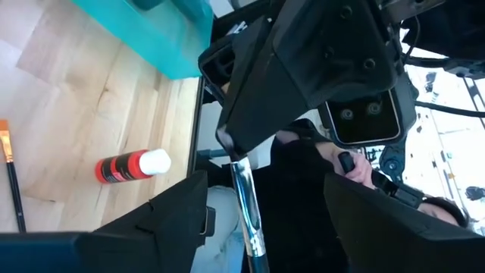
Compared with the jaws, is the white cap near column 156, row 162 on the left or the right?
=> Left
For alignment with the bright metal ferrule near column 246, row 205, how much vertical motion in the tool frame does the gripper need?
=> Down 0.4 centimetres
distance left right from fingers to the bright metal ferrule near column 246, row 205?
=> Left 0.9 centimetres
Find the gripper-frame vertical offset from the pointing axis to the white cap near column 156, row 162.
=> Down 6.0 centimetres
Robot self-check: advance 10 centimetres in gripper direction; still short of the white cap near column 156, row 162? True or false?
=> True
